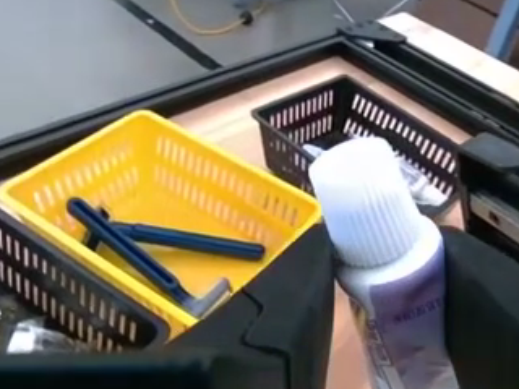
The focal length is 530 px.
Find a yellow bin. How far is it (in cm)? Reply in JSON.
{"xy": [141, 170], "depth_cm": 37.2}
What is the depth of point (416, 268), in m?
0.09
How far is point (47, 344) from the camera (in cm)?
27.1
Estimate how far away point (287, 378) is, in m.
0.06
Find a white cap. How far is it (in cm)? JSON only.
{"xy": [372, 216], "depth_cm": 9.0}
